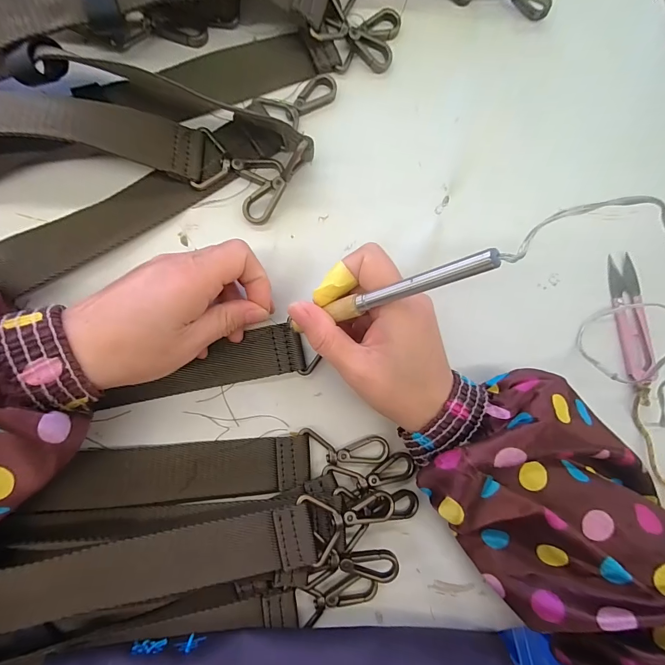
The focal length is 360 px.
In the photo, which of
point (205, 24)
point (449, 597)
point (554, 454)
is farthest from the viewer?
point (205, 24)

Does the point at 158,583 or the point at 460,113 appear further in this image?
the point at 460,113

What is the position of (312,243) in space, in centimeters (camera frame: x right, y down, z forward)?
(-1.4, -6.3, 27.2)

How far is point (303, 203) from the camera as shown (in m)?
0.28

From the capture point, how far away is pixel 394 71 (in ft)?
0.98

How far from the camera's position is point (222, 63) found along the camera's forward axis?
0.28 m

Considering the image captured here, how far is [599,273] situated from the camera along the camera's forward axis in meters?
0.30

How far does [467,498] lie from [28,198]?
0.34m

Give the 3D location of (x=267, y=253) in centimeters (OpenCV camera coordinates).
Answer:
(-4.6, -5.5, 26.5)

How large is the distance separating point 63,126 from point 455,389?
0.29 metres

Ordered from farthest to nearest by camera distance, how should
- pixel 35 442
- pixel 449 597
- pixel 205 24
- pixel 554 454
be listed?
pixel 205 24
pixel 449 597
pixel 554 454
pixel 35 442

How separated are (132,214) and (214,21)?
0.503 ft

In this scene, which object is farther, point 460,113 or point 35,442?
point 460,113

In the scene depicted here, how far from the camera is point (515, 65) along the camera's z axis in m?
0.31

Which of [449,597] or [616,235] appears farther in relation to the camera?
[616,235]

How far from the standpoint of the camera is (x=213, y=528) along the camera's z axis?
0.660 ft

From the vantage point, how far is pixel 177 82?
267mm

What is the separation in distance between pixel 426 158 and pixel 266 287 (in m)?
0.17

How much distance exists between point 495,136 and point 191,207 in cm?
23.8

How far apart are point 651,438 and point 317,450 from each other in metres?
0.26

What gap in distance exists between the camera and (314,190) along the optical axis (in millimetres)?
277

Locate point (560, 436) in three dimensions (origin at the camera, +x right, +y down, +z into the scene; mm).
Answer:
(125, 58, 191)

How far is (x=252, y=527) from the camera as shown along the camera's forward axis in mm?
203
